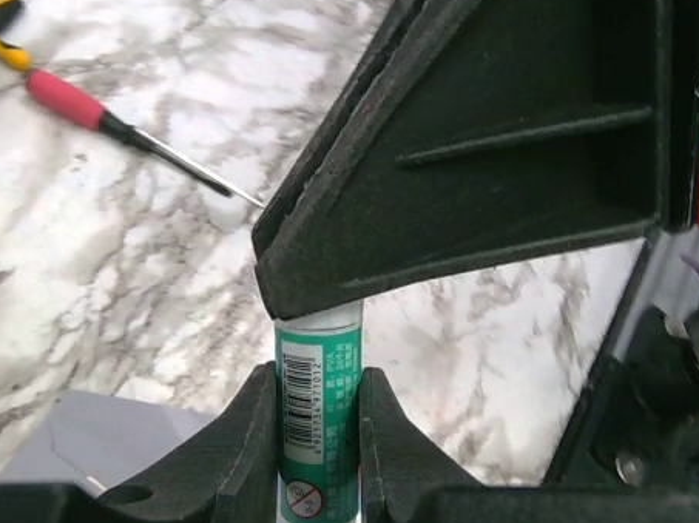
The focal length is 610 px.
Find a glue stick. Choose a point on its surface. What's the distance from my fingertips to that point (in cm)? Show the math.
Where the fingertips would meet: pixel (323, 382), depth ≈ 14.9 cm
Glue stick: pixel (320, 344), depth ≈ 12.8 cm
Forward = object depth − fingertip depth = 12.8 − 14.9 = -2.1 cm
Right of the fingertips ≈ 0.0 cm
Down from the fingertips ≈ -1.0 cm
Distance = √(forward² + right² + down²) = √((-2.1)² + 0.0² + (-1.0)²) = 2.3 cm
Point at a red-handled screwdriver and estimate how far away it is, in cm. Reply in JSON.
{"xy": [59, 96], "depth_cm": 43.0}
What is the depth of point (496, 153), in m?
0.117
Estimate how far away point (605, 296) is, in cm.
59.4
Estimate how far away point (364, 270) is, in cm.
12.0
